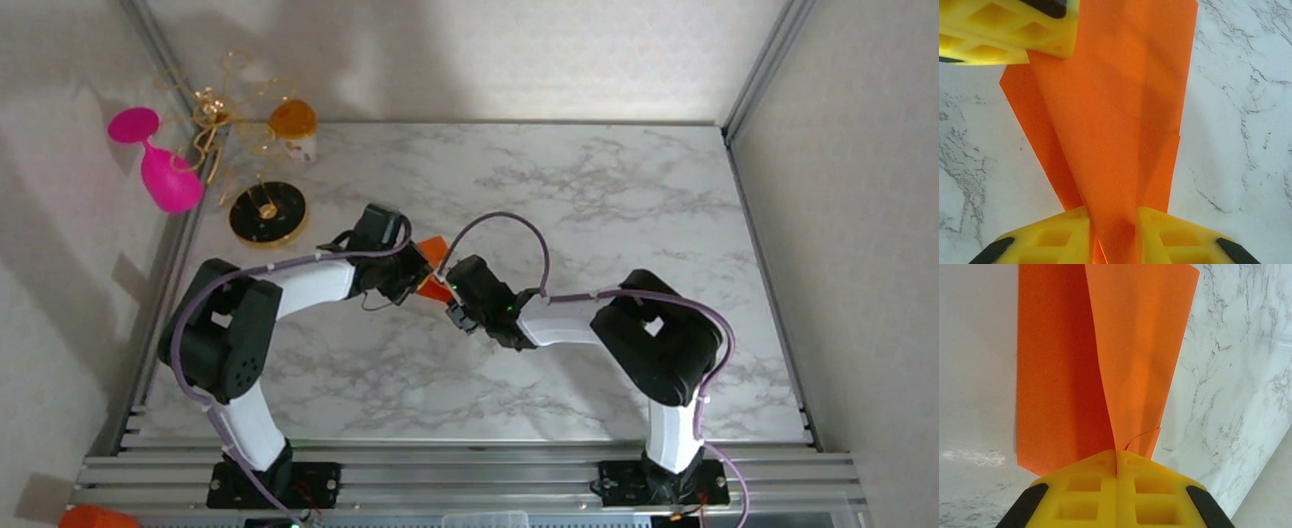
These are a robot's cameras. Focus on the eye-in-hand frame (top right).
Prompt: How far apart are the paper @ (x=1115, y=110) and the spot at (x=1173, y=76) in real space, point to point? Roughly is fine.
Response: 42 millimetres

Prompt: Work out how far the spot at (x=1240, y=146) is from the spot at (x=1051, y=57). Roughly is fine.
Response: 111 millimetres

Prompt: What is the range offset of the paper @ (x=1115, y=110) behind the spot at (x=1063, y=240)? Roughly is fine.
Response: 40 millimetres

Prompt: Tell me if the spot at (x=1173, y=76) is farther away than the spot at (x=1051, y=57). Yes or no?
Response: Yes

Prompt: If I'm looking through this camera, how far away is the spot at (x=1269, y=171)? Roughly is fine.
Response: 124 millimetres

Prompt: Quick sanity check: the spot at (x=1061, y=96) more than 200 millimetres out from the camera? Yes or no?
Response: No

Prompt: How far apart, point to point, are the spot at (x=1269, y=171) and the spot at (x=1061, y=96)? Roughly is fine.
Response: 122 millimetres

